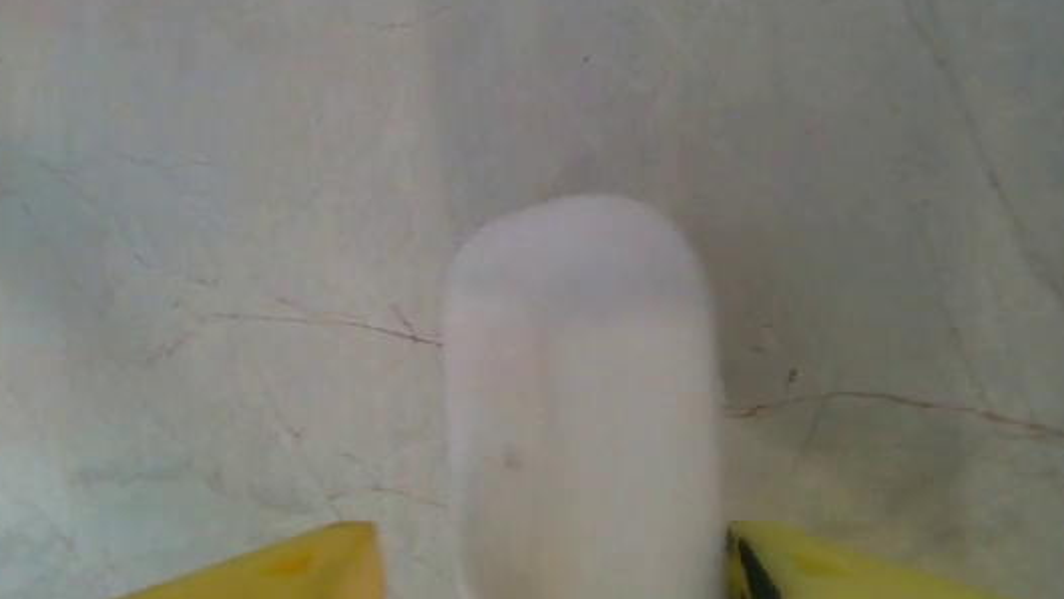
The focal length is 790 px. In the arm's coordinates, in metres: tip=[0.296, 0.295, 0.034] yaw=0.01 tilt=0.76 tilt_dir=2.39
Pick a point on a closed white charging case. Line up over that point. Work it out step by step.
Closed white charging case: at (589, 455)
Spot straight below the gripper: (551, 563)
Error right in the picture ~ 0.008 m
Error up in the picture ~ 0.014 m
Picture right, in the arm's axes = (cos(yaw), sin(yaw)) = (cos(0.01), sin(0.01)) = (1.000, 0.010)
Picture up, in the arm's axes = (-sin(yaw), cos(yaw)) = (-0.010, 1.000)
Move = error right * picture right + error up * picture up = 0.008 * (1.000, 0.010) + 0.014 * (-0.010, 1.000) = (0.008, 0.014) m
New position = tip + move = (0.296, 0.295) + (0.008, 0.014) = (0.304, 0.309) m
Distance to move = sqrt(0.008**2 + 0.014**2) = 0.016 m
Already lined up (within 0.02 m)? 0.016 < 0.02, so yes
